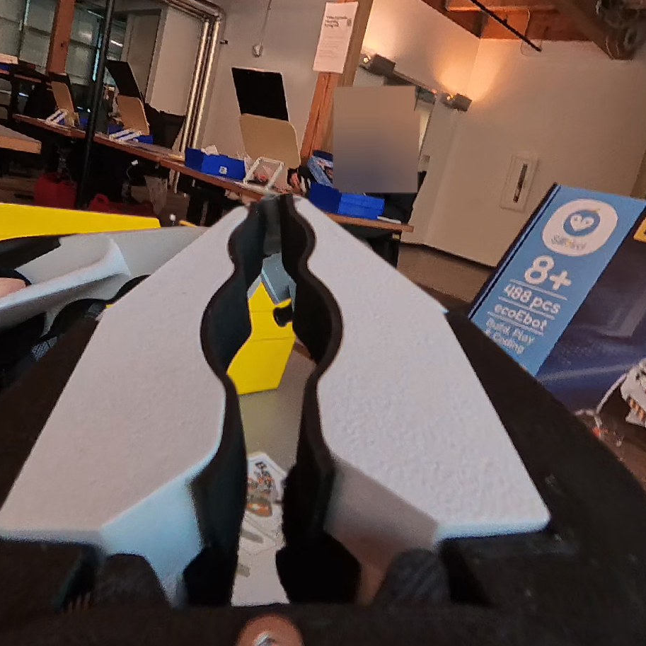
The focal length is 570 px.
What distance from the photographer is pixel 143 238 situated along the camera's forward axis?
16.5 cm

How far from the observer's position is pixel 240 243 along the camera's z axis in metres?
0.11

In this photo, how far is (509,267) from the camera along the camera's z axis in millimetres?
401

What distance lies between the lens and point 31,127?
172.18 inches

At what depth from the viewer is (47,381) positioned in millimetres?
82

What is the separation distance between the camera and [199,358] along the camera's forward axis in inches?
3.43

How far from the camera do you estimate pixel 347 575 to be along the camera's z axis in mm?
273

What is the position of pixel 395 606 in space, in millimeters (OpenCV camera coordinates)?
(7, 27, 61)

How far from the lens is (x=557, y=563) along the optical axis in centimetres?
6.6

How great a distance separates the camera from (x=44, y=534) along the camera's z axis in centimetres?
6.5
